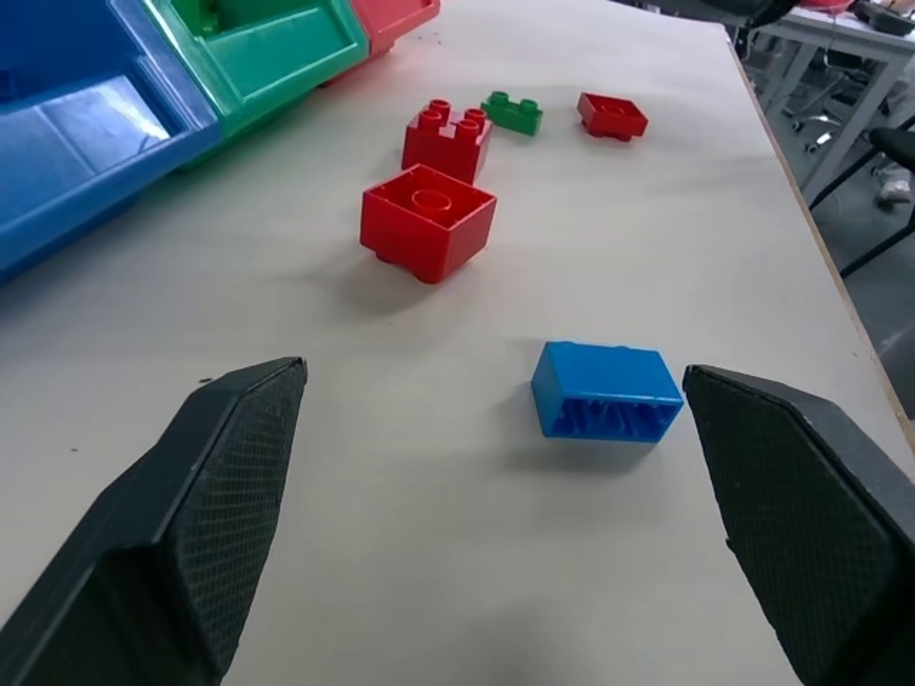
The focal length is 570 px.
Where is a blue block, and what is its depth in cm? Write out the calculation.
Location: (595, 392)
Endpoints: (604, 438), (610, 347)
Size in pixels = sqrt((610 - 604)^2 + (438 - 347)^2) = 91 px
True size ≈ 2.4 cm
Distance from the camera = focal length * true size / size in pixels = 570 * 2.4 / 91 = 15.0 cm
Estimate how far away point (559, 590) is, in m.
0.115
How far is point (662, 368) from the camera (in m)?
0.147
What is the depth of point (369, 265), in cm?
18.8
